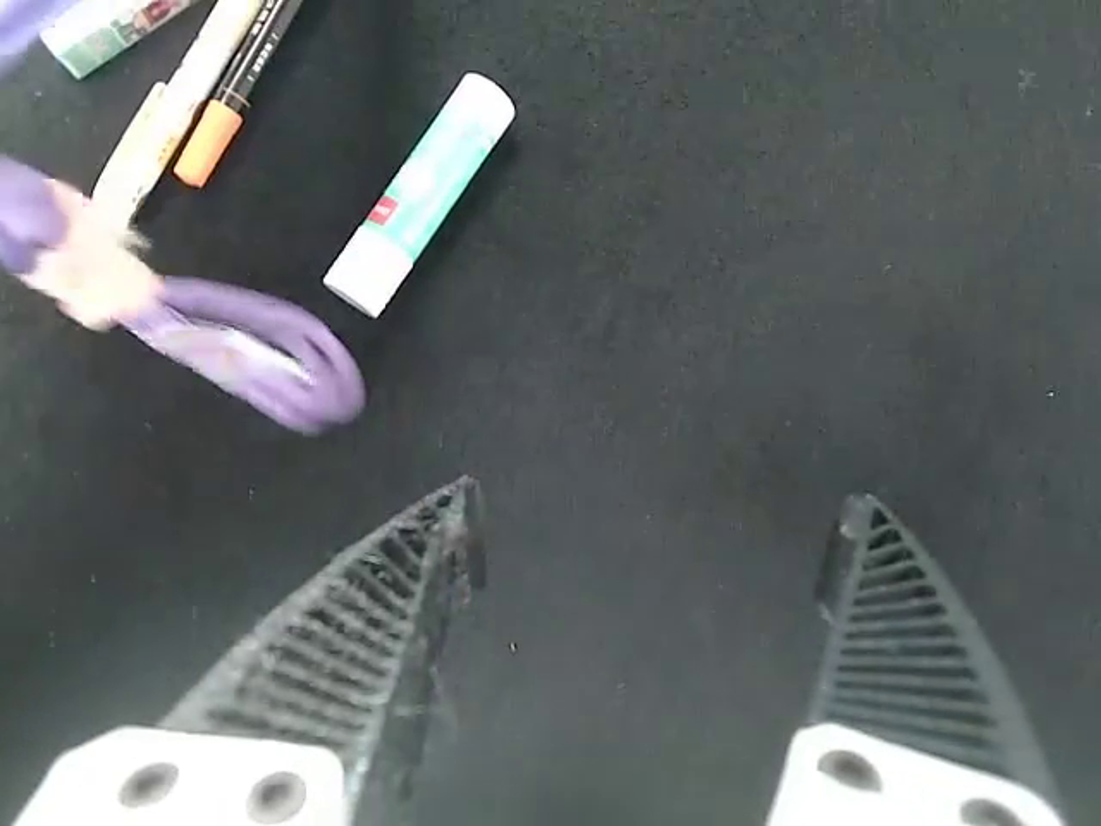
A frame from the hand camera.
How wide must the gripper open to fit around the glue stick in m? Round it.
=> 0.02 metres
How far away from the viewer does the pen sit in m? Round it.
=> 0.24 metres
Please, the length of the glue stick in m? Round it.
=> 0.08 metres
